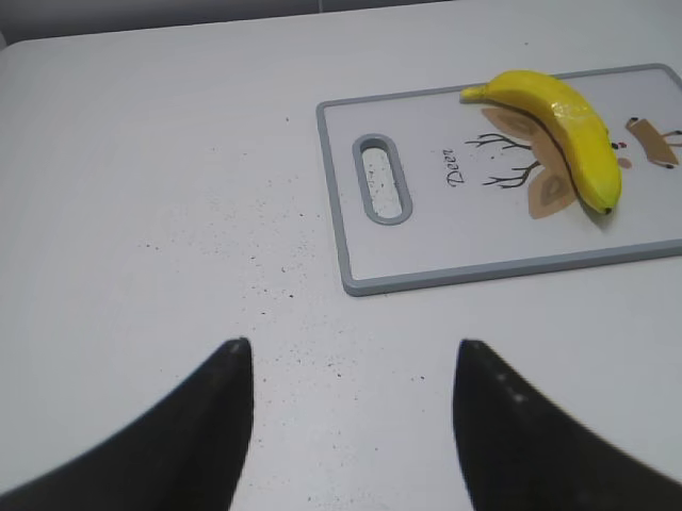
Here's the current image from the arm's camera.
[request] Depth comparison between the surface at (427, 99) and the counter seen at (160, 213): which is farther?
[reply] The surface at (427, 99)
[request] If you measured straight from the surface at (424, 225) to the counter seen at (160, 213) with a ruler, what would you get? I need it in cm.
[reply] 22.5 centimeters
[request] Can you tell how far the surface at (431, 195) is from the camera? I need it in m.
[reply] 0.445 meters
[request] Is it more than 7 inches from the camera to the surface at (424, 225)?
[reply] Yes
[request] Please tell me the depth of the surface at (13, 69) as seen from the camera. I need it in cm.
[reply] 59.1 centimeters
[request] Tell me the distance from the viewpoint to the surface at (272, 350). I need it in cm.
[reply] 36.9 centimeters
